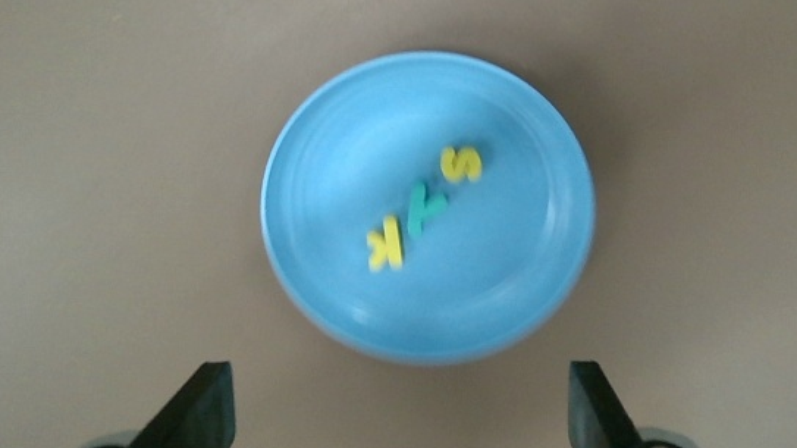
the blue plate at pixel <495, 251> span across = 0.20 m
